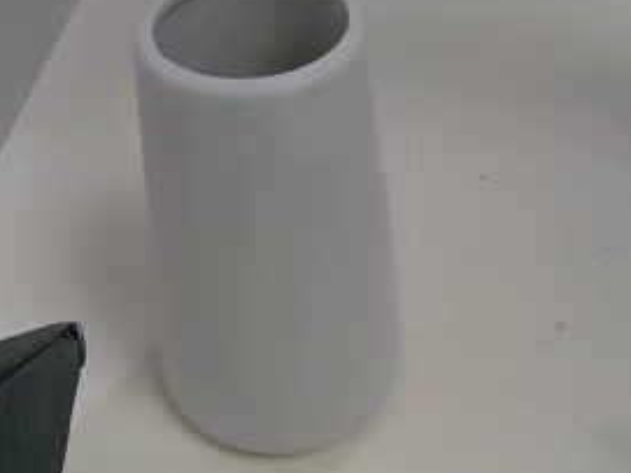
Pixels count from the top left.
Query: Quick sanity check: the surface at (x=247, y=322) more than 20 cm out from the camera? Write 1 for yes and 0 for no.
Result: 1
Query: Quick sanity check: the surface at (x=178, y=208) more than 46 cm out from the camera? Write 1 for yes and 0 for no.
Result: 0
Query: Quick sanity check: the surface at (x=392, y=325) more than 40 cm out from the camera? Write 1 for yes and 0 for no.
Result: 0
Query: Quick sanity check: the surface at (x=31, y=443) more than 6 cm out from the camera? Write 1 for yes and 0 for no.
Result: 1
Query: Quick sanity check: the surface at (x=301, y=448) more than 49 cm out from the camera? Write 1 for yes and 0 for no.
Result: 0
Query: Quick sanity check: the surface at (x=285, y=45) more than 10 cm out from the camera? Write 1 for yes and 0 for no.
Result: 1
